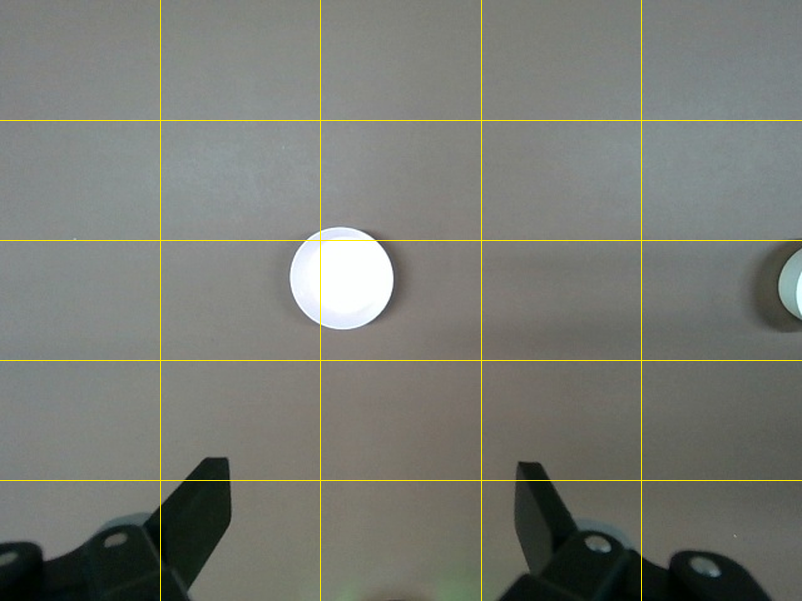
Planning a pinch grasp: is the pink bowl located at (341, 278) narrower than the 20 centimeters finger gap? yes
